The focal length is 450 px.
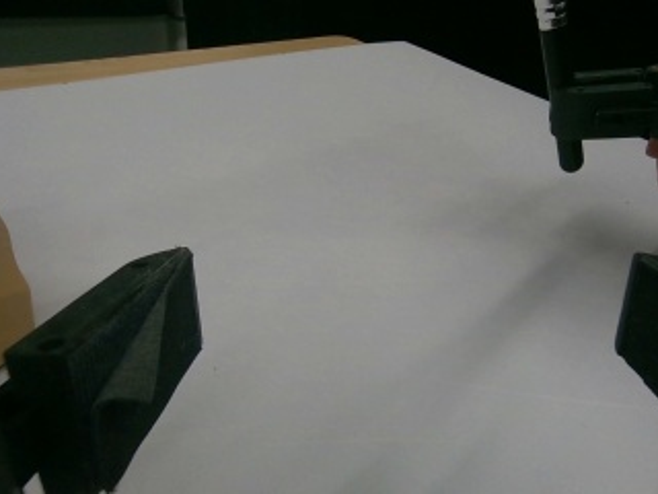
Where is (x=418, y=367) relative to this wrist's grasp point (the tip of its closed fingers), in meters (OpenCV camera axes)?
(0.017, 0.040, 0.062)

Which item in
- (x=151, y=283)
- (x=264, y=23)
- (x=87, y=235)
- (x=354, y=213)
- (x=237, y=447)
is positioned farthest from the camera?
(x=264, y=23)

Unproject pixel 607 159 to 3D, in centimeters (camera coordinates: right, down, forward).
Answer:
(23.5, -7.4, 35.8)

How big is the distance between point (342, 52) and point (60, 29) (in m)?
1.322

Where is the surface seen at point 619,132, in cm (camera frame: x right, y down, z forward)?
(13.2, -5.2, 19.2)

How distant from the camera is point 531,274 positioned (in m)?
0.228

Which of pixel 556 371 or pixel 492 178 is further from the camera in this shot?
pixel 492 178

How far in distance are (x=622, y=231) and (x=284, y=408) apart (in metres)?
0.244

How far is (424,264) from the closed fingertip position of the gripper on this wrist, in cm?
11.6

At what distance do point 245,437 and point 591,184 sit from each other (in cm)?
30.1

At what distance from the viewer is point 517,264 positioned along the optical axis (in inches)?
9.19

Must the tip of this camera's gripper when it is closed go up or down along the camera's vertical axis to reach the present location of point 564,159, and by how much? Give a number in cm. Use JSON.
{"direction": "up", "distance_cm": 5.2}

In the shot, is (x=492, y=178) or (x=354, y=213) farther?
(x=492, y=178)

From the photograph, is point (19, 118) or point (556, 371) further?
point (19, 118)

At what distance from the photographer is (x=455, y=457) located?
14.7cm

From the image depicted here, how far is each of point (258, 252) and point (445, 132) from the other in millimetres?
212

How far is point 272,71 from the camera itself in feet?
1.367

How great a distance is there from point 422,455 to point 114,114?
11.25 inches

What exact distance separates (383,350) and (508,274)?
0.089m

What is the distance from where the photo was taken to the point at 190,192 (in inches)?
9.82

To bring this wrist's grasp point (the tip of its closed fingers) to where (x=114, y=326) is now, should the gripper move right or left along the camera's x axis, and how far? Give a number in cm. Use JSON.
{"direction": "left", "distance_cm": 5.0}

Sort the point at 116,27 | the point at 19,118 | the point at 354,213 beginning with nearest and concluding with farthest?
the point at 354,213
the point at 19,118
the point at 116,27

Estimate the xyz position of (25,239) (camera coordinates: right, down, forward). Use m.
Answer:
(-0.133, -0.003, 0.206)

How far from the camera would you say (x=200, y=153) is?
0.931ft

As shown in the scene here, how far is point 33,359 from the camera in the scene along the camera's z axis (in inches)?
2.31

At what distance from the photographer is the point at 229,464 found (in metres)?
0.139

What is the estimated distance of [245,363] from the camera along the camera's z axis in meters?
0.168
